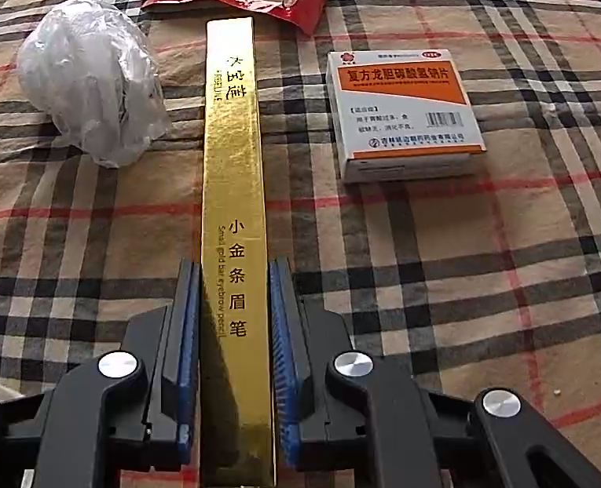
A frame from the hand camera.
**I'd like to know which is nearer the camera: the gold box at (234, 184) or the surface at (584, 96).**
The gold box at (234, 184) is nearer.

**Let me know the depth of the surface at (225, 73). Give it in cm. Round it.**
I'd estimate 15 cm.

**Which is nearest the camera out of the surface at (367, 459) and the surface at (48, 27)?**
Closer: the surface at (367, 459)

